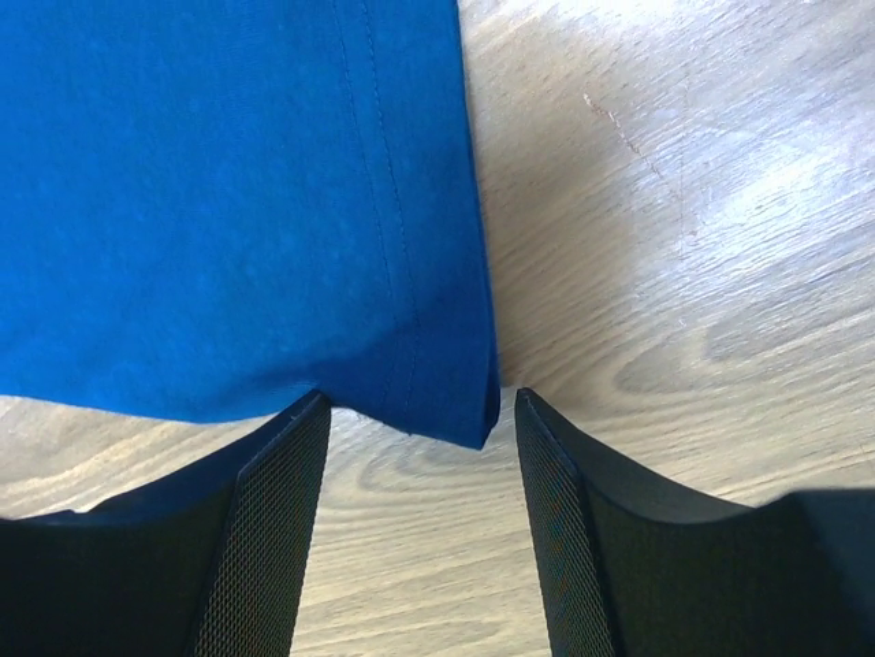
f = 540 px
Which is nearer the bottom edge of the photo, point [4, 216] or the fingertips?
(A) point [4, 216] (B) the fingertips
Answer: B
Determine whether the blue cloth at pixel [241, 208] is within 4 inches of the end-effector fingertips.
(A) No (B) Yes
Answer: B
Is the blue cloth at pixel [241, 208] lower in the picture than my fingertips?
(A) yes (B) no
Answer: B
